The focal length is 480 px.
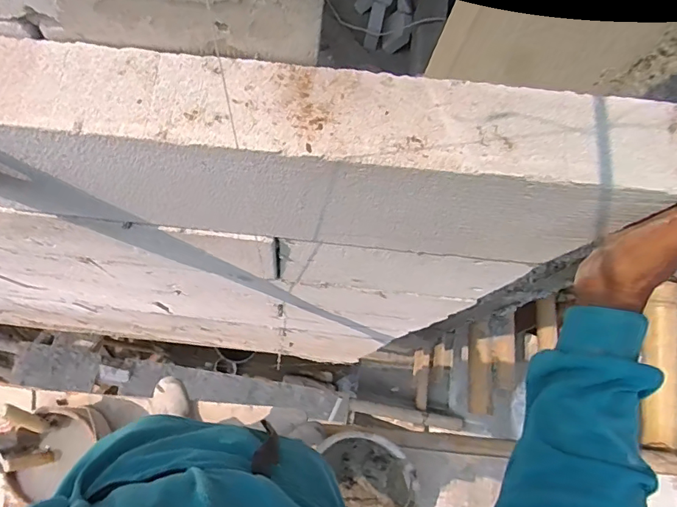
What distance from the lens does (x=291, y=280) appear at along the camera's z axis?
703 mm

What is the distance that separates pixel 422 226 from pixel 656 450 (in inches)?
46.15

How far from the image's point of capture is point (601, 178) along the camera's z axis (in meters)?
0.352

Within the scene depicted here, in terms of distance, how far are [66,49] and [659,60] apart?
766 millimetres

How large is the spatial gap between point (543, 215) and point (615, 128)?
0.081 m

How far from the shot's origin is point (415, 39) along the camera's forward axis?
2351 millimetres

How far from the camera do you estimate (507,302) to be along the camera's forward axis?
1273 mm

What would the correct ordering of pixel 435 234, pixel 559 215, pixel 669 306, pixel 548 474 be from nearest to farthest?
pixel 548 474, pixel 559 215, pixel 435 234, pixel 669 306

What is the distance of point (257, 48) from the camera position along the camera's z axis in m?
0.340

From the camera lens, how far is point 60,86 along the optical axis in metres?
0.322

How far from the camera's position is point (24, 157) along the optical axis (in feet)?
1.177

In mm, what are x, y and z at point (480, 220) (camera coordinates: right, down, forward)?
(123, -29, 440)

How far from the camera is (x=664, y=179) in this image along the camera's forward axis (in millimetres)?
357

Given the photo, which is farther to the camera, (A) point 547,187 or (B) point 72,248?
(B) point 72,248

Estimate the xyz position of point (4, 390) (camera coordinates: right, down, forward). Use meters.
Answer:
(-0.916, 0.377, 1.212)

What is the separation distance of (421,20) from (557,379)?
230.7 centimetres

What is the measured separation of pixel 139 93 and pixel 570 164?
0.309 meters

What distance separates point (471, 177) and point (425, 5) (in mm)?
2283

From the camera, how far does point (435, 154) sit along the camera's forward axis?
1.128 feet

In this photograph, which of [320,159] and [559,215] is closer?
[320,159]

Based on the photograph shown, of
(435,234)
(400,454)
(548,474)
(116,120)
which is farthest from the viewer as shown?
(400,454)

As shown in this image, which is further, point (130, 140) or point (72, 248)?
point (72, 248)

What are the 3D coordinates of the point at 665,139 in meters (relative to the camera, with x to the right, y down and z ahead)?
(0.230, -0.082, 0.367)
